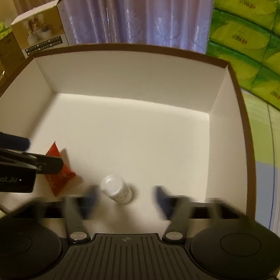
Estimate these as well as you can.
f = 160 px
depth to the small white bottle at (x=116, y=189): 0.162 meters
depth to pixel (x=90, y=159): 0.244 meters
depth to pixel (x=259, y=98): 0.314 meters
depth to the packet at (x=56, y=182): 0.217 meters
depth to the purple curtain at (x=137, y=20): 1.012 meters
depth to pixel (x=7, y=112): 0.209 meters
